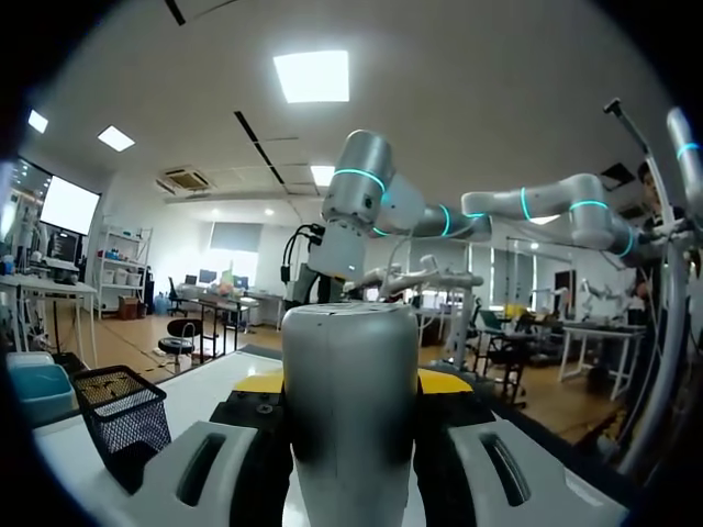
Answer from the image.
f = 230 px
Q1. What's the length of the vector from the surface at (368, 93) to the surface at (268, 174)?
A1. 2.15 m

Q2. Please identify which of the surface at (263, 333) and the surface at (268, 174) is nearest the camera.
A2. The surface at (268, 174)

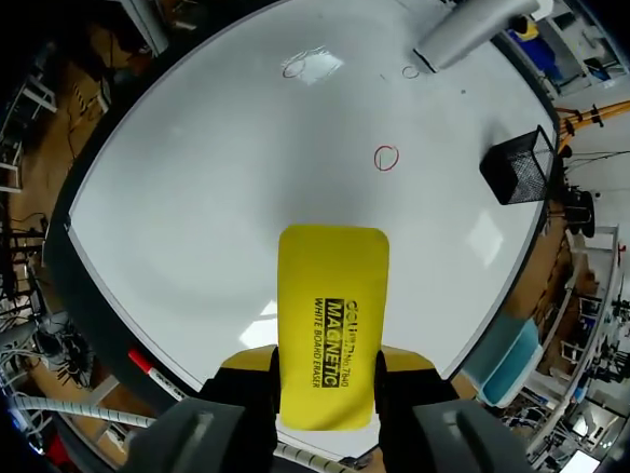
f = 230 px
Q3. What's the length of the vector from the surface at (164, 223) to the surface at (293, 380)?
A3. 0.21 m

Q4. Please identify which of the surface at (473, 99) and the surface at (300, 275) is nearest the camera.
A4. The surface at (300, 275)

